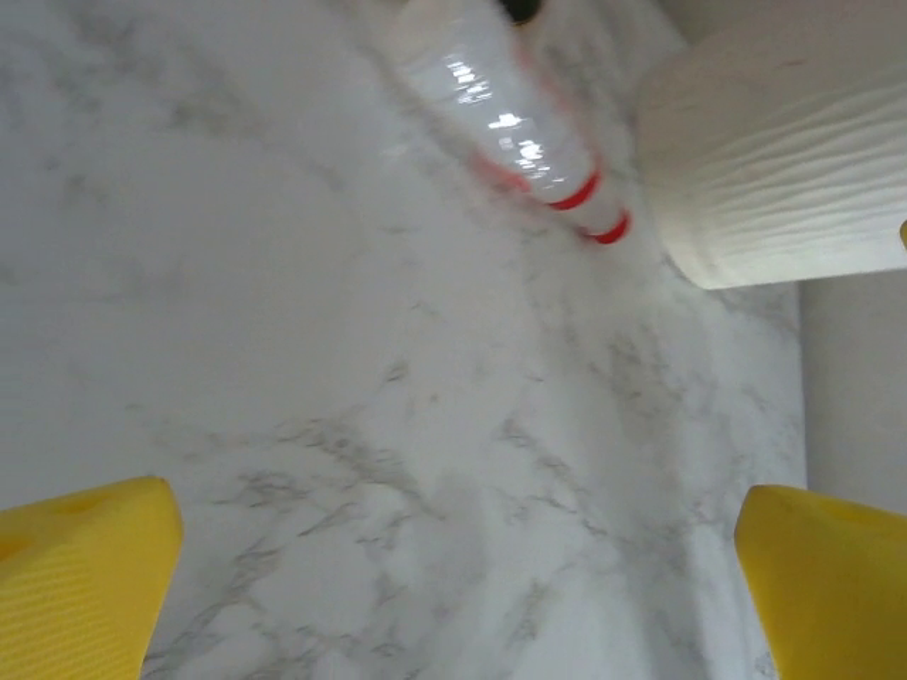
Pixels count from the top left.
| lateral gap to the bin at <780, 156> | 0.223 m right |
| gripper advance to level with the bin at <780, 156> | 0.334 m |
